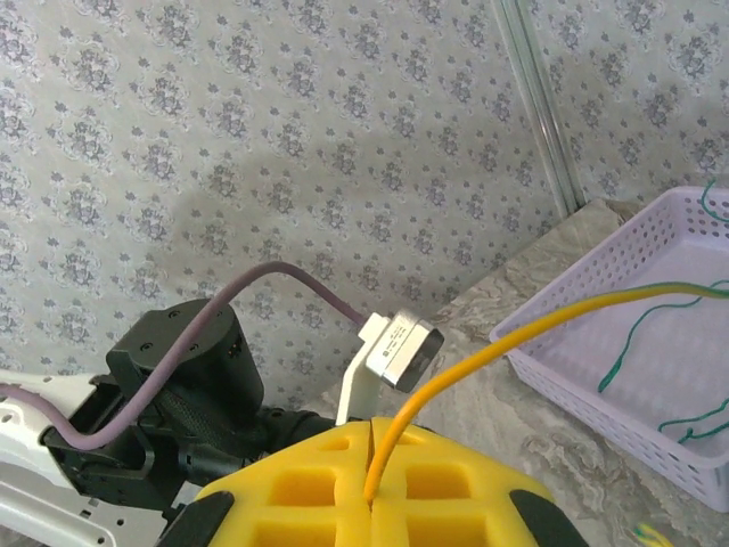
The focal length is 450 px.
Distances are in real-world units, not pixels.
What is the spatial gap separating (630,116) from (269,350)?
66.1cm

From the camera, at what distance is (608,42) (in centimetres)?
61.1

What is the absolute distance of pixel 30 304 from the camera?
1.961 feet

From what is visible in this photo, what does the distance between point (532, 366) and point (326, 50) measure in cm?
50.8

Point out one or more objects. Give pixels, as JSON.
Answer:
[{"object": "yellow cable", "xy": [547, 320]}]

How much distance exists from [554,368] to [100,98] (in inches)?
25.99

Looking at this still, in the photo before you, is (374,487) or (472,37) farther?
(472,37)

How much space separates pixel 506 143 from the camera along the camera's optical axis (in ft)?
2.56

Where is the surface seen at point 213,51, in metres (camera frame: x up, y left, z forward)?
(0.297, 0.204, 0.591)

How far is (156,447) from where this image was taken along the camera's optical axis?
0.26 metres

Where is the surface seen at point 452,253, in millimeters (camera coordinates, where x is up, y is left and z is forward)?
(37, -157, 807)

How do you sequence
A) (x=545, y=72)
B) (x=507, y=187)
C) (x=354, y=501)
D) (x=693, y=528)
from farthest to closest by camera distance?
1. (x=507, y=187)
2. (x=545, y=72)
3. (x=693, y=528)
4. (x=354, y=501)

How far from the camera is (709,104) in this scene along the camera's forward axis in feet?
1.78

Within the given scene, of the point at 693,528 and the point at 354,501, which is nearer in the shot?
the point at 354,501

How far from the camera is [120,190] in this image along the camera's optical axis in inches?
23.53

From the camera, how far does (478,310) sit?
2.314 feet

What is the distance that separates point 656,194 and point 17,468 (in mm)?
859

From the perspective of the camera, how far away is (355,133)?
685 millimetres
